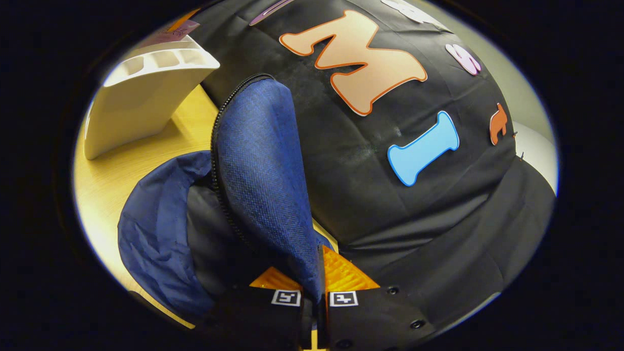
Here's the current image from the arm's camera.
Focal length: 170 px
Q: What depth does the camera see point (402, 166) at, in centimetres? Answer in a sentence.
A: Looking through the camera, point (402, 166) is about 46.1 cm away.
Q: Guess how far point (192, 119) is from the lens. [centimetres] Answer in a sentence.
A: The depth of point (192, 119) is 33.3 cm.
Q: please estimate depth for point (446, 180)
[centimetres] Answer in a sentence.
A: The estimated depth of point (446, 180) from the camera is 47.6 cm.
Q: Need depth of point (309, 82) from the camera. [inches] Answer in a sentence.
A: Relative to the camera, point (309, 82) sits at a depth of 15.0 in.
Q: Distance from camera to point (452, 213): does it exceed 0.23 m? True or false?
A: true
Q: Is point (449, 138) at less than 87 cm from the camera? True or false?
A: true
